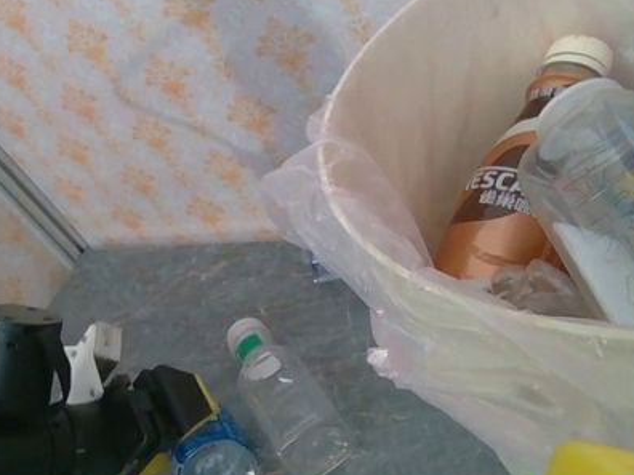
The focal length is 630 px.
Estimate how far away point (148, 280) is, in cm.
80.8
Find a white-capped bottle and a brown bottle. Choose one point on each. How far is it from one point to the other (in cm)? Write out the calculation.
White-capped bottle: at (303, 426), depth ≈ 47.2 cm
Brown bottle: at (495, 232), depth ≈ 28.4 cm
Difference across the image ≈ 15.9 cm
Depth difference = 47.2 − 28.4 = 18.8 cm
Straight-line distance = √(difference across the image² + depth difference²) = √(15.9² + 18.8²) = 24.6 cm
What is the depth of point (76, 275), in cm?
90.6
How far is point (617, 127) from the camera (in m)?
0.244
